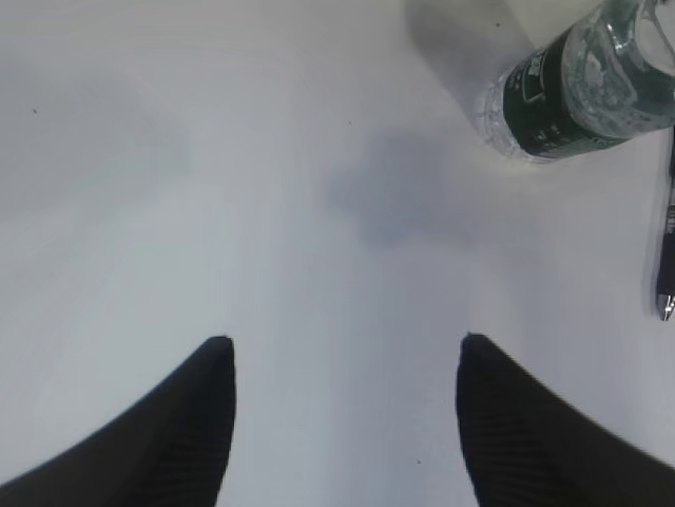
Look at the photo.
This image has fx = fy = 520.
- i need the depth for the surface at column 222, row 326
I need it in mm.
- 271 millimeters
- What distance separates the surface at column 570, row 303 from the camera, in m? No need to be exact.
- 0.31 meters
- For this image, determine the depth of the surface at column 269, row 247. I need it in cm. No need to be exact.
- 28 centimeters
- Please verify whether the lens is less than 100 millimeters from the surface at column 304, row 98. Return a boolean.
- false
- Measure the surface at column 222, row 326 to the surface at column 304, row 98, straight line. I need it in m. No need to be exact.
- 0.13 meters
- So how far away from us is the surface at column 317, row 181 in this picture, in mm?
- 280 millimeters
